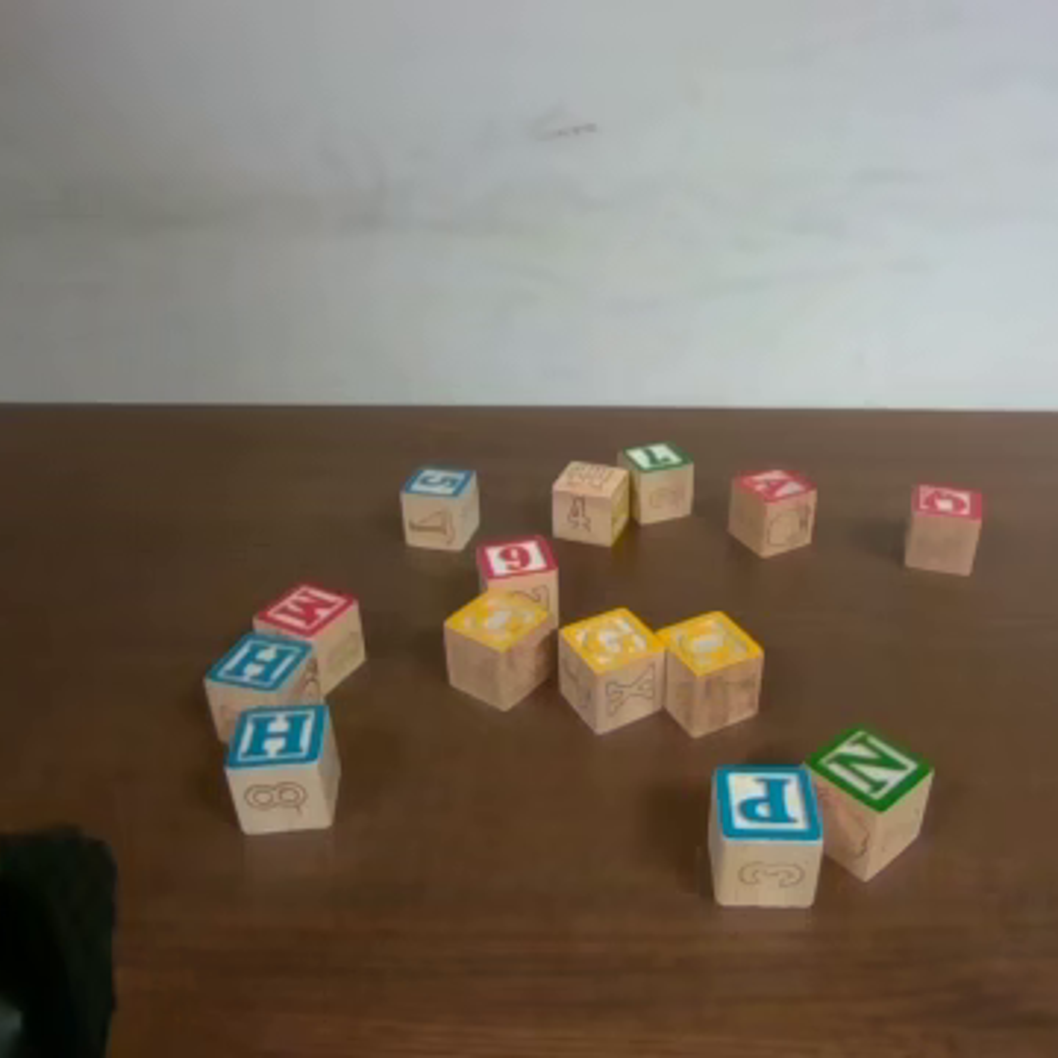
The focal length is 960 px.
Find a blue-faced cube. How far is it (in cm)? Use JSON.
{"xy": [283, 753], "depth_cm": 30.6}
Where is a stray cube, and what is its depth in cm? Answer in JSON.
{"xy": [768, 821], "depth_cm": 28.1}
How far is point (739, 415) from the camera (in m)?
0.61
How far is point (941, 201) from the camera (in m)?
0.55
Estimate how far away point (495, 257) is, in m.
0.58
